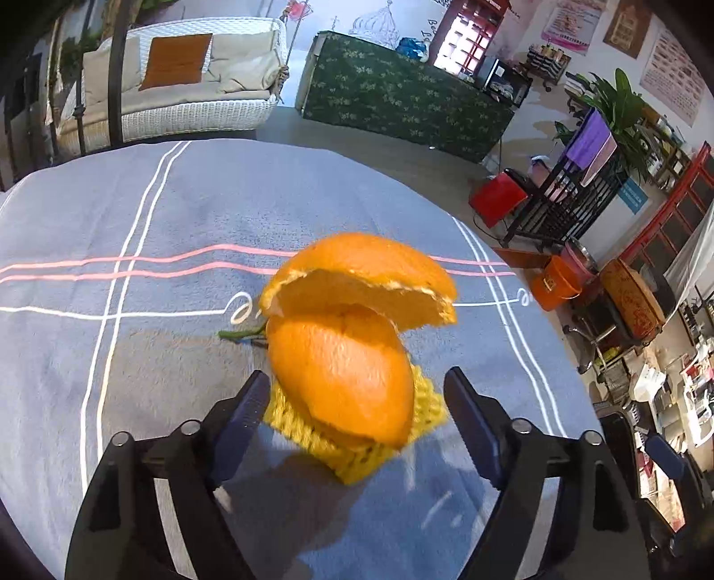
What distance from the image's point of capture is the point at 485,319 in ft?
0.70

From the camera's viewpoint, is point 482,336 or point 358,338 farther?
point 482,336

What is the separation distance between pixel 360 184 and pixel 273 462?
262mm

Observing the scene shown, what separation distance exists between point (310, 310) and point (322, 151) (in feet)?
0.89

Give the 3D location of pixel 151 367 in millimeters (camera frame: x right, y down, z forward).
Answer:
(-111, 36, 113)

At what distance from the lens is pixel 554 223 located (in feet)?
4.85

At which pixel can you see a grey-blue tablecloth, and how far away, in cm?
(134,214), 16.2 cm

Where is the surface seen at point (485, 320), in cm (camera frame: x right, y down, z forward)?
(10.6, 1.7, 21.2)

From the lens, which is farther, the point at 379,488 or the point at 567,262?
the point at 567,262

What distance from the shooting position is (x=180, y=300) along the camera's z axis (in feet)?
0.46

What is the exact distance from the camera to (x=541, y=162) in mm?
1157

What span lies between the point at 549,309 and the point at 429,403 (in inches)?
68.69

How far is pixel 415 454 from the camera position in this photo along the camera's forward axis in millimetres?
136

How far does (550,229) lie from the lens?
150.5cm

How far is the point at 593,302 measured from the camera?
146.4 cm

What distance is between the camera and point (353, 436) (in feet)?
0.32

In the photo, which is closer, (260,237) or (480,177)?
(260,237)

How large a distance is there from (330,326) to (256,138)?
1.67 m
